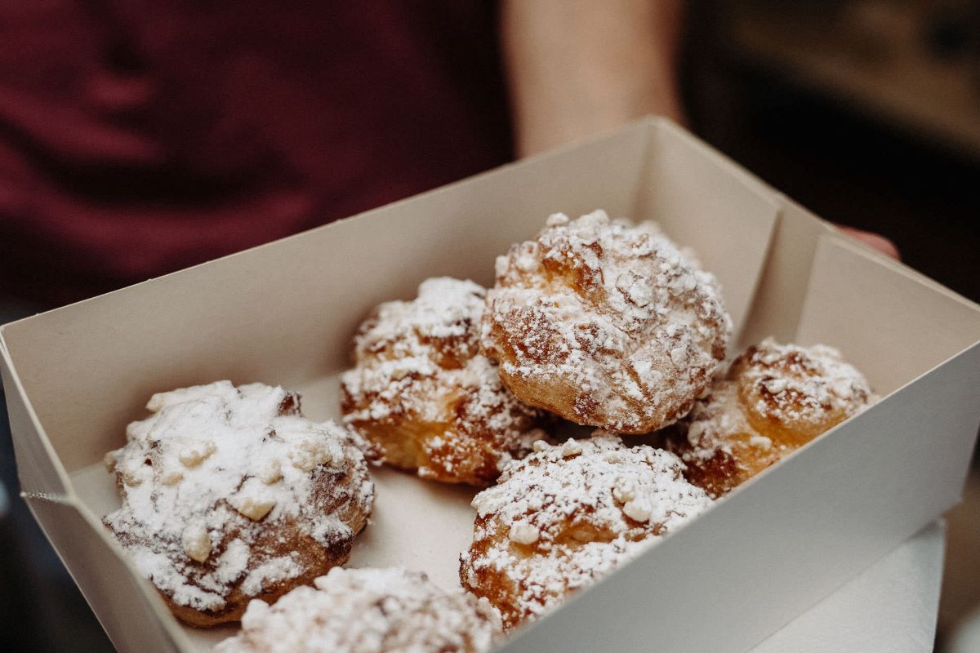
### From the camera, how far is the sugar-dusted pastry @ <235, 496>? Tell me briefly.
The sugar-dusted pastry @ <235, 496> is at a depth of 32 cm.

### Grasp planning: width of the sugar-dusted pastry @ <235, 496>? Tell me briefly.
The sugar-dusted pastry @ <235, 496> is approximately 6 cm in width.

